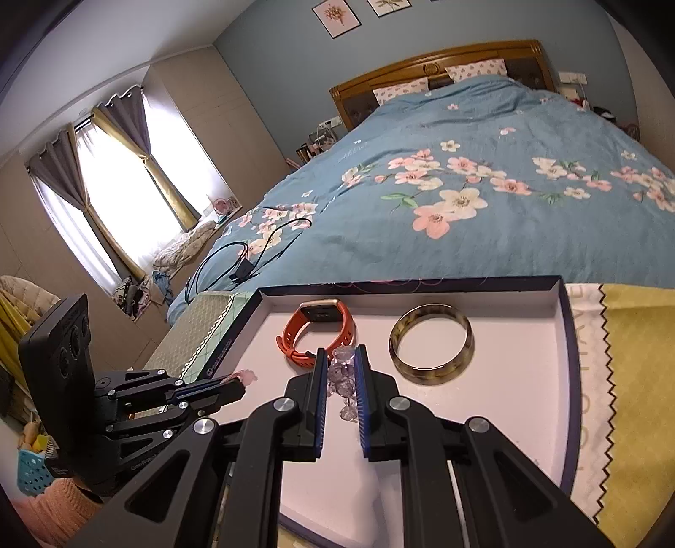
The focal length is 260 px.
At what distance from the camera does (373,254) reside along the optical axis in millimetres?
412

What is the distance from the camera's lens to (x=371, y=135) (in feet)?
4.152

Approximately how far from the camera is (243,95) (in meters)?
2.064

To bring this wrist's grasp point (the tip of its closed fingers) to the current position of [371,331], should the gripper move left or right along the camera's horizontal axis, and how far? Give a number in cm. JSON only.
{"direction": "right", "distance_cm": 2.6}

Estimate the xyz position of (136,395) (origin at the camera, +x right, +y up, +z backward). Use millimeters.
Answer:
(-156, -80, -142)

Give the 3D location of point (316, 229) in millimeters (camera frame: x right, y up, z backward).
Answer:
(-46, 130, -527)

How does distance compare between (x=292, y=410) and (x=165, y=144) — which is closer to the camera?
(x=292, y=410)

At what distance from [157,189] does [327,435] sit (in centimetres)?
268.4

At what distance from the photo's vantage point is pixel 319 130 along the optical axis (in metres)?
2.163

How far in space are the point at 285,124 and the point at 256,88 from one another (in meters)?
0.570

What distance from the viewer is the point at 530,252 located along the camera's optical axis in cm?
26.8

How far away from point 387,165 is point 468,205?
0.297 m

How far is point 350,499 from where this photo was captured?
0.398ft

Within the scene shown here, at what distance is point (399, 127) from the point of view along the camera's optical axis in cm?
96.9

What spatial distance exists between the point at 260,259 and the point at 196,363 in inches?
17.80

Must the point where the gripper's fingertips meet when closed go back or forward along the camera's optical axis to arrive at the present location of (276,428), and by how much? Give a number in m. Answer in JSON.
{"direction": "back", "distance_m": 0.065}

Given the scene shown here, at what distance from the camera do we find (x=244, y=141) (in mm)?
2198

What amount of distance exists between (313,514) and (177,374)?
27.9cm

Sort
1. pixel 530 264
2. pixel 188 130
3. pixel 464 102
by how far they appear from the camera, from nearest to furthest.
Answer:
pixel 530 264 → pixel 464 102 → pixel 188 130

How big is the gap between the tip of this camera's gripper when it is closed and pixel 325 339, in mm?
102

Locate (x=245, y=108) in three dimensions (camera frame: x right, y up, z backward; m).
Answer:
(-1.000, 1.963, -2.127)

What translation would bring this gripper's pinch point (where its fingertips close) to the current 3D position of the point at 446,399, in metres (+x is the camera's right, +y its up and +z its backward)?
(0.067, -0.032, -0.015)

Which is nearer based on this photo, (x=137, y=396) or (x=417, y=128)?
(x=137, y=396)

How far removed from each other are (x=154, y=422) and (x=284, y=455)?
120mm

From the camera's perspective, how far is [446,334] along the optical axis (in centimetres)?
17.7

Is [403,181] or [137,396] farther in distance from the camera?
[403,181]

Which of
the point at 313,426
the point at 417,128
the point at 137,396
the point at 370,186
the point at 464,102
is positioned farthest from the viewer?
the point at 464,102
